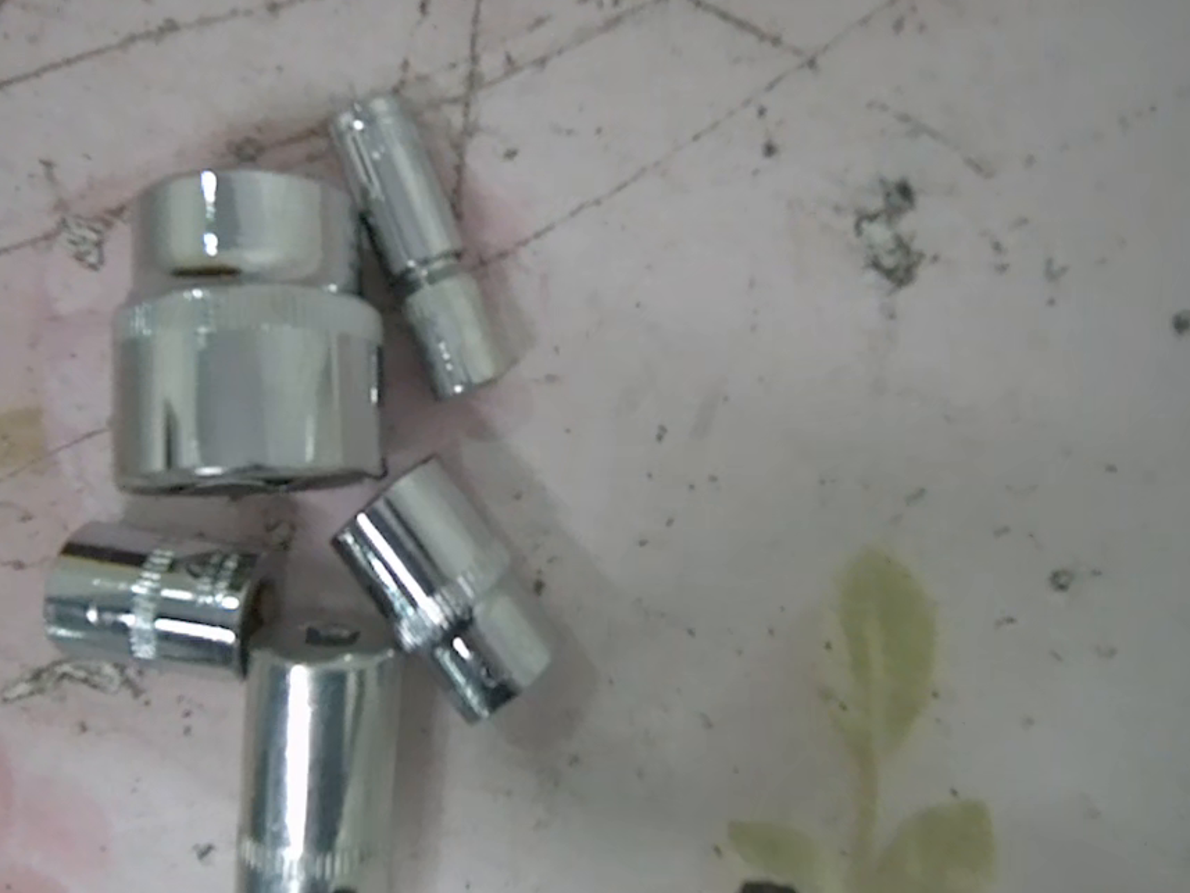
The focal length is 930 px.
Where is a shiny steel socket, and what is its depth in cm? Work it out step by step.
Location: (425, 547)
Edge pixels: (380, 494), (523, 689)
Size in pixels = √((523 - 380)² + (689 - 494)²) = 242 px
Actual size ≈ 2.8 cm
Depth = focal length × actual size / size in pixels = 930 × 2.8 / 242 = 10.8 cm
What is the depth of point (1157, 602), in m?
0.122
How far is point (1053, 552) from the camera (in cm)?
12.3
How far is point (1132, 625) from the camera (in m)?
0.123
